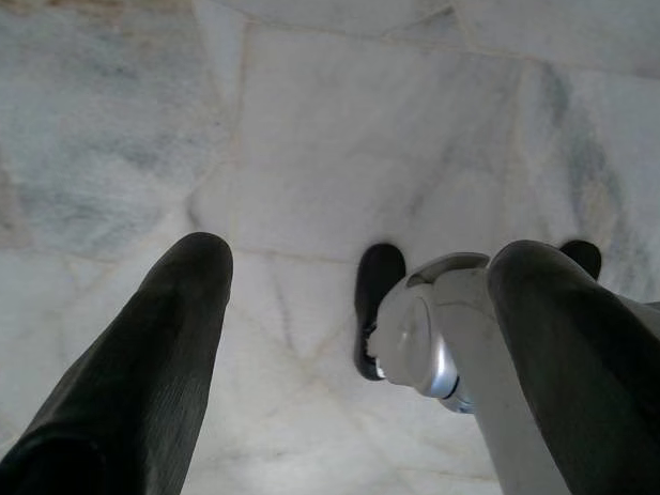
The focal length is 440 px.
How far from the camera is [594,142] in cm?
61.5

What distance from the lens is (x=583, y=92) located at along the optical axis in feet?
1.990

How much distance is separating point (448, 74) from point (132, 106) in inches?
17.24

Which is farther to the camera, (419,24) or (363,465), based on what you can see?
(363,465)

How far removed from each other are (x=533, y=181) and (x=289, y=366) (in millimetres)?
442

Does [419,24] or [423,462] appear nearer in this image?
[419,24]

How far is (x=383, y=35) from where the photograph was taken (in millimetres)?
591

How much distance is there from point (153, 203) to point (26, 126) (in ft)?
0.656

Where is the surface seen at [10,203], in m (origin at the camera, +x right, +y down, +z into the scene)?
(-0.449, -0.062, 0.609)

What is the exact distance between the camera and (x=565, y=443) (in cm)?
7.4

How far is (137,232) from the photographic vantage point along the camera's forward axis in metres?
0.616

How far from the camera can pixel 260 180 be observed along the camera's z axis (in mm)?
609

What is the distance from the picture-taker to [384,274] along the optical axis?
1.991 ft

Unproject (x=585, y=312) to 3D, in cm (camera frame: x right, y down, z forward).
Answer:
(4.3, 1.1, 7.2)

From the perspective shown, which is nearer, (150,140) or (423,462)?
(150,140)

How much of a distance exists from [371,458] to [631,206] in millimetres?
533

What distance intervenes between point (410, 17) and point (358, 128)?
164mm

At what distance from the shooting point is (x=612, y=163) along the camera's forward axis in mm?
618

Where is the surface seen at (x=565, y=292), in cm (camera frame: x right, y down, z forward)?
(4.3, 0.8, 7.8)

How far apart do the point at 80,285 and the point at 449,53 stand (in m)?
0.615

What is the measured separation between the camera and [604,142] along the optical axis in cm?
61.5
